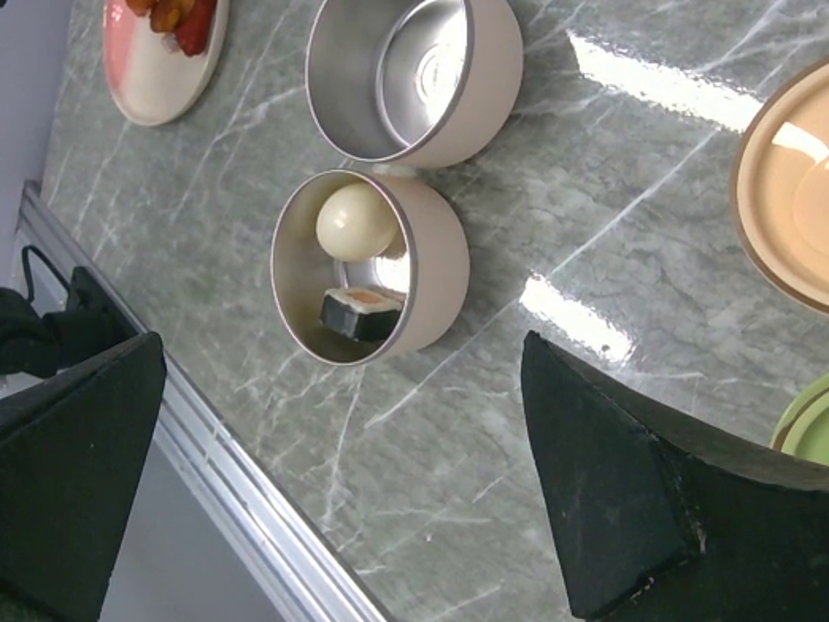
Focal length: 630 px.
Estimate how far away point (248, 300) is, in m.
0.53
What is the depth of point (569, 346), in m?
0.34
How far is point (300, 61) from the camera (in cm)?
47.2
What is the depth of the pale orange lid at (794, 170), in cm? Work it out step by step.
Actual size ≈ 9.0 cm
Endpoints: (794, 80), (794, 297)
Apparent size = 297 - 80 = 217 px
Distance = focal length × actual size / apparent size = 630 × 9.0 / 217 = 26.1 cm
